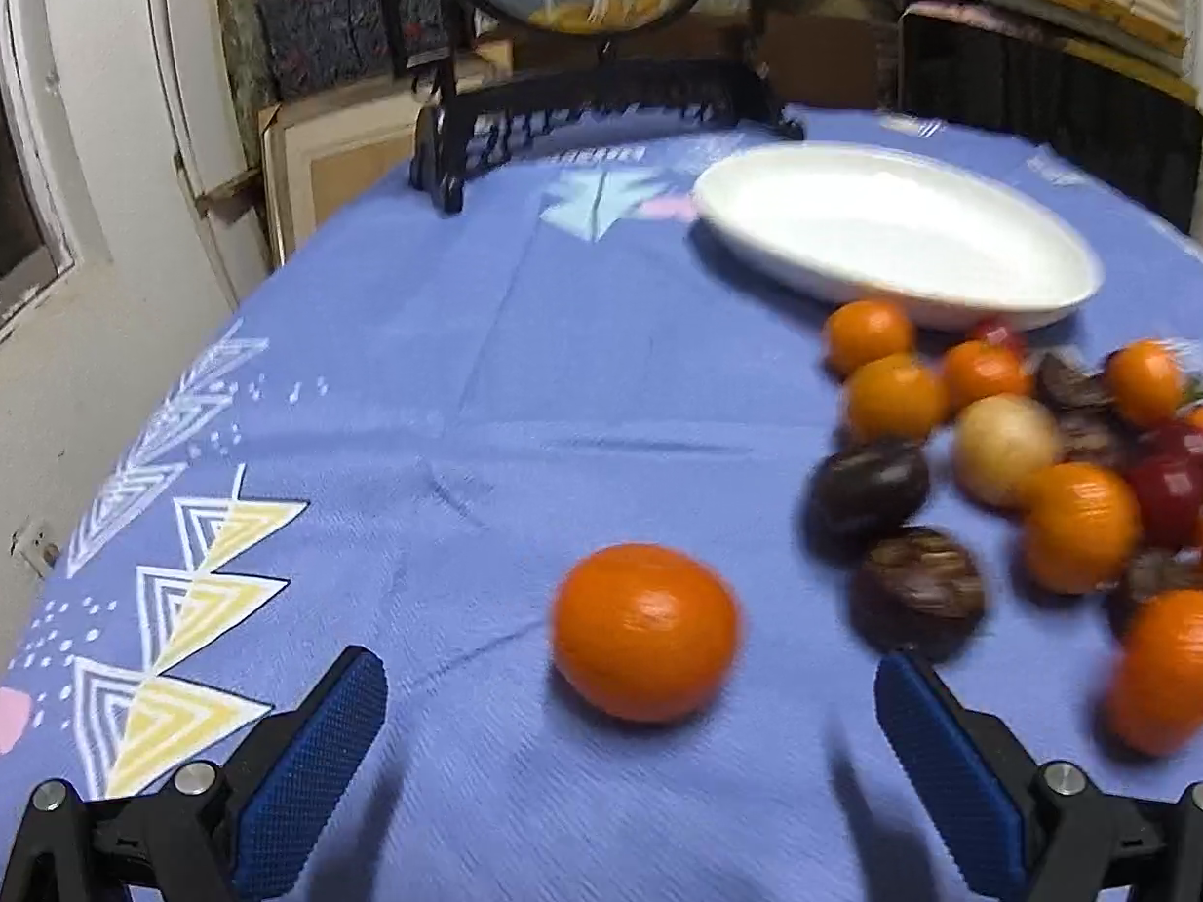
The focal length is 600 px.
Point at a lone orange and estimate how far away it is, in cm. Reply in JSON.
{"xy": [642, 630], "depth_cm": 12.6}
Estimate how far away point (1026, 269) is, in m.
0.31
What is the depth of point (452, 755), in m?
0.14
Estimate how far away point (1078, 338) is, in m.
0.27
